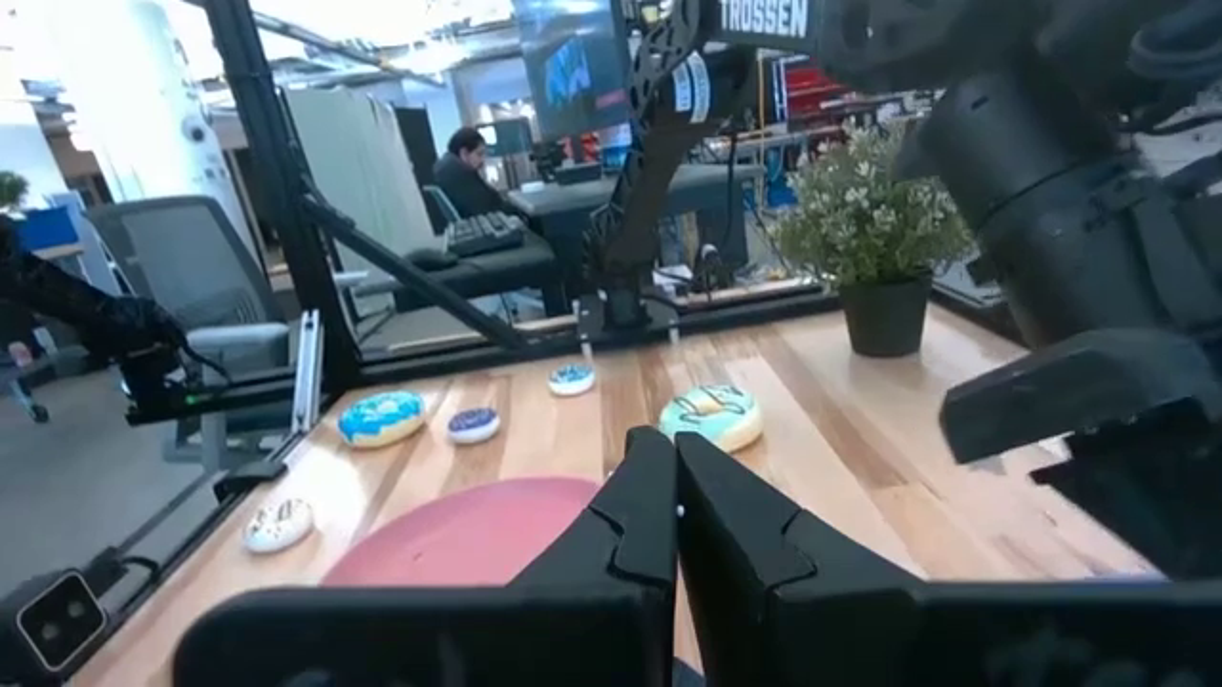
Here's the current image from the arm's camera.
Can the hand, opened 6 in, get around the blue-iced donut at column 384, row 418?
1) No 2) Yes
2
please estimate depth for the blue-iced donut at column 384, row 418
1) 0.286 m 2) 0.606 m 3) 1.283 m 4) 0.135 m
2
